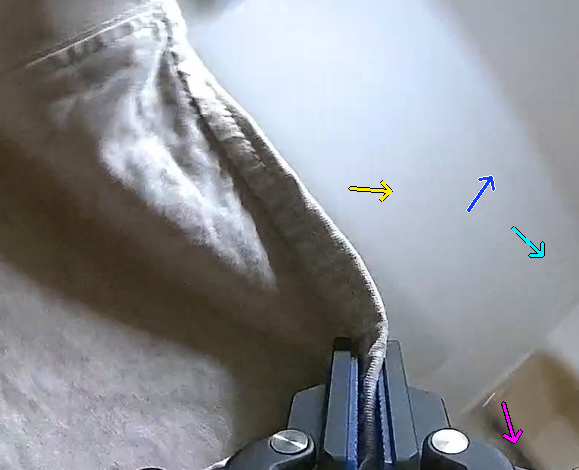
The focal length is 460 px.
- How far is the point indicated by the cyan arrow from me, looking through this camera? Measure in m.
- about 1.28 metres
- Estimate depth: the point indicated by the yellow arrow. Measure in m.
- about 1.21 metres
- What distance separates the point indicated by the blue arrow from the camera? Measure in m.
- about 1.21 metres
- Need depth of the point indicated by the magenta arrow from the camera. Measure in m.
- about 1.21 metres
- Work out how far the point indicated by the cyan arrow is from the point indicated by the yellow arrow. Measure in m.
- about 0.56 metres
